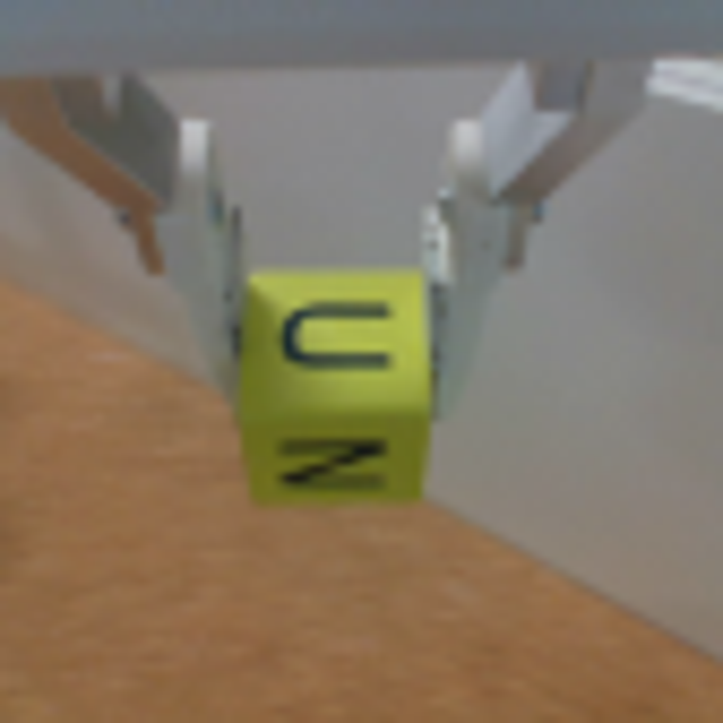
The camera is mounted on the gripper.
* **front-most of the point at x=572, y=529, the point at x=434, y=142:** The point at x=434, y=142
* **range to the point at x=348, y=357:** 170 millimeters
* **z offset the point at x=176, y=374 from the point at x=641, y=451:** 170 millimeters
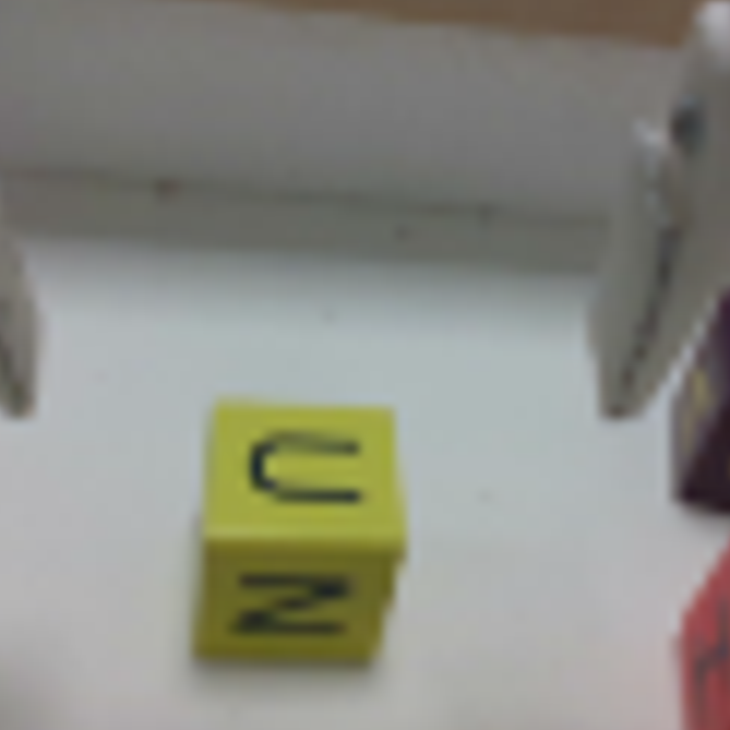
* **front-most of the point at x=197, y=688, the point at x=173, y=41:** The point at x=197, y=688
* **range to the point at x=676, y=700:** 254 millimeters
